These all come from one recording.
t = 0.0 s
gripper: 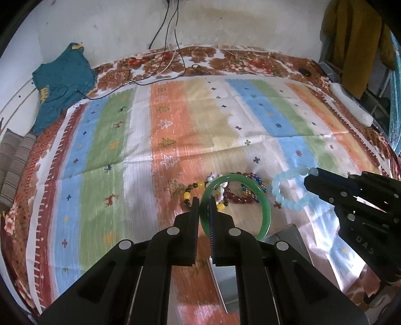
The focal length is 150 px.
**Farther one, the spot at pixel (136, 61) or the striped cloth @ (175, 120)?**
the spot at pixel (136, 61)

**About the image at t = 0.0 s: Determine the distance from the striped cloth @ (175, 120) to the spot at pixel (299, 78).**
856 millimeters

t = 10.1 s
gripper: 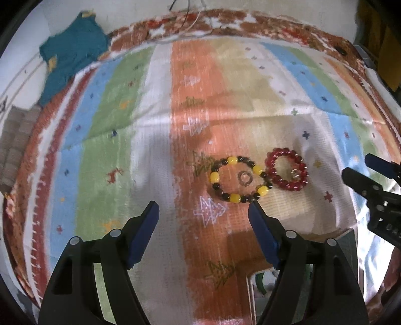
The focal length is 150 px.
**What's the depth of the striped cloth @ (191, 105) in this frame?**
263 millimeters

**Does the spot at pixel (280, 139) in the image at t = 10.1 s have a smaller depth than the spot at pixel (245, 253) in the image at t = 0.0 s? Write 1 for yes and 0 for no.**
0

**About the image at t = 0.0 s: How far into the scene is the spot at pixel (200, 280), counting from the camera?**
193 millimeters

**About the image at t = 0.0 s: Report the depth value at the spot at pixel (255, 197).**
291 millimeters

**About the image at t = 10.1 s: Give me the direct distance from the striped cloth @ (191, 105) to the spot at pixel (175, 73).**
122 millimeters

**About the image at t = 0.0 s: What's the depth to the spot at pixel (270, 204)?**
279 millimeters

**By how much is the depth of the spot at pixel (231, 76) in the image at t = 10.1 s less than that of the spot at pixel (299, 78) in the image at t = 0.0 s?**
413 millimeters

